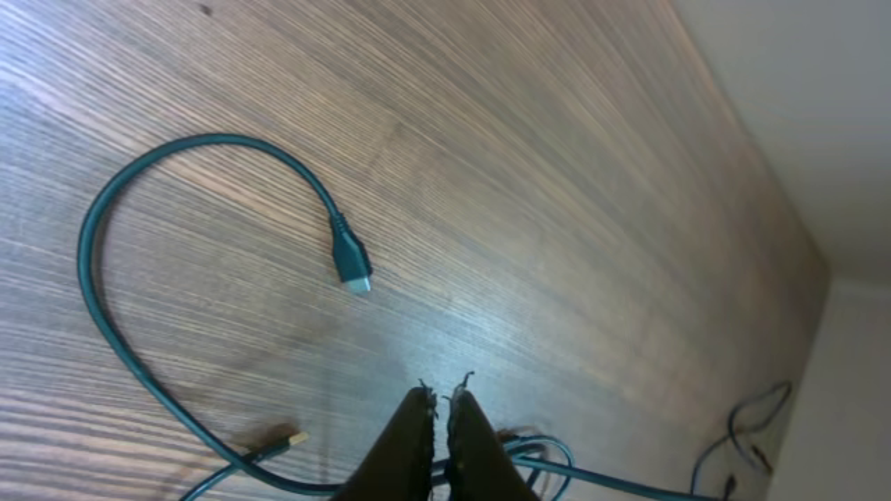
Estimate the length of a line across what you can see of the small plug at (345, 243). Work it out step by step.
True span ≈ 5.5 cm
Endpoints: (336, 214), (362, 292)
Span in the image = √((362 - 336)² + (292 - 214)²) = 82 px
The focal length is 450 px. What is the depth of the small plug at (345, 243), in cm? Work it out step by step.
Distance from the camera = focal length × true span / span in the image = 450 × 5.5 / 82 = 30.2 cm
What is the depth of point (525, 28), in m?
0.356
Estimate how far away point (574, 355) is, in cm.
44.1
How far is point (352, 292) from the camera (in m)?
0.299
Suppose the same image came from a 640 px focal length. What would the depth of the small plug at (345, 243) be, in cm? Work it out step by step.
Distance from the camera = focal length × true span / span in the image = 640 × 5.5 / 82 = 42.9 cm
